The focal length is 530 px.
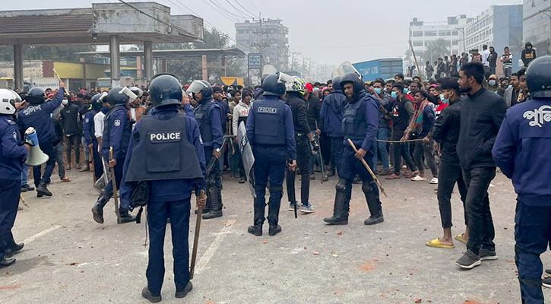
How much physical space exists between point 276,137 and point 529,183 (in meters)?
3.63

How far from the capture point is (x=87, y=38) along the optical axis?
3328 centimetres

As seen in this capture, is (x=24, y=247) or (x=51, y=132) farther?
(x=51, y=132)

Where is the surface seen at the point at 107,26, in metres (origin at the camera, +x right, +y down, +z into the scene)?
(-9.27, -6.94, 29.14)

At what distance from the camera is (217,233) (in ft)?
24.1

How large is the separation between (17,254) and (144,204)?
288 cm

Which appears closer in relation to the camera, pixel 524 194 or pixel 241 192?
pixel 524 194

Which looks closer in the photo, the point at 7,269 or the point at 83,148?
the point at 7,269

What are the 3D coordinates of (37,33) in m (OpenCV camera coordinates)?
(-13.66, -6.83, 30.30)

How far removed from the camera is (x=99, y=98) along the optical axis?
10516 millimetres

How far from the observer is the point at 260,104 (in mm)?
7309

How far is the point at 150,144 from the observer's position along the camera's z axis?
494 centimetres

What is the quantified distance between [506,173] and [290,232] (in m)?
3.51

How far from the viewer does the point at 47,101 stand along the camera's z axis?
10.6 meters

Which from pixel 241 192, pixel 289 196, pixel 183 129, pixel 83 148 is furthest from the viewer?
pixel 83 148

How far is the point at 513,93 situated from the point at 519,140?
248 inches

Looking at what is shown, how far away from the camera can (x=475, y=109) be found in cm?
545

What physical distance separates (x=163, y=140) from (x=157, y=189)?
465mm

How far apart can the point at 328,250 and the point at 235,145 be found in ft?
19.4

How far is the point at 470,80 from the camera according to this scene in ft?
17.9

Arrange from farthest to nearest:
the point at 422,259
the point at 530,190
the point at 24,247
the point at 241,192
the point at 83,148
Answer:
the point at 83,148 > the point at 241,192 > the point at 24,247 > the point at 422,259 > the point at 530,190

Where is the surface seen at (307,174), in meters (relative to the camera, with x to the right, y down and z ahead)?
(0.52, 0.37, 8.62)

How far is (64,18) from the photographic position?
99.4ft
